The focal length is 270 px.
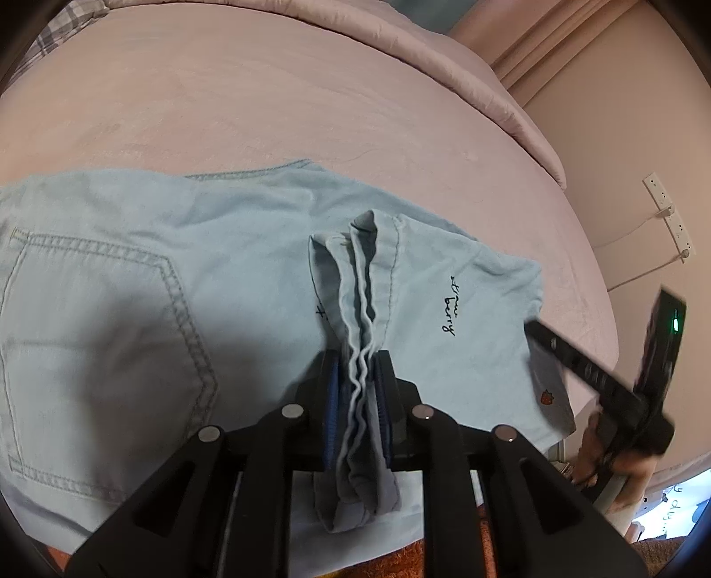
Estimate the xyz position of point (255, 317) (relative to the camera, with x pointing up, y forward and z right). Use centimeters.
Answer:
(-1.1, 11.0, -4.1)

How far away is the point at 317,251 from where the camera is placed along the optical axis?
13.5cm

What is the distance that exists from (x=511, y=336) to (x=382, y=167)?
0.564 feet

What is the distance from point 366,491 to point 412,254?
128 millimetres

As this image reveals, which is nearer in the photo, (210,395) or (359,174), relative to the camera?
(210,395)

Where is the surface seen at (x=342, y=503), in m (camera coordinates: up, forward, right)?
(-0.100, 0.102, -0.005)

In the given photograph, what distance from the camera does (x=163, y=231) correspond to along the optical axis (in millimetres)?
95

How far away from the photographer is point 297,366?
0.113 meters

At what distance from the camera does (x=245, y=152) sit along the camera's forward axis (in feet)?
0.477

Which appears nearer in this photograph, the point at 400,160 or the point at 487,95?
the point at 400,160

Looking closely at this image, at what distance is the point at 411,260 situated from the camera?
15.3 centimetres

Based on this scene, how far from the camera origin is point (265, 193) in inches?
4.98

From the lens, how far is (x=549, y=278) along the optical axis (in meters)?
0.315

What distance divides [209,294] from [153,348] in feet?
0.108

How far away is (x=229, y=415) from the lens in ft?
0.310

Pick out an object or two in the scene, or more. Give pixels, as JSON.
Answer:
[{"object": "white power strip", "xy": [669, 218]}, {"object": "back pocket", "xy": [98, 338]}]

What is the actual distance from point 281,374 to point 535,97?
1.980 meters
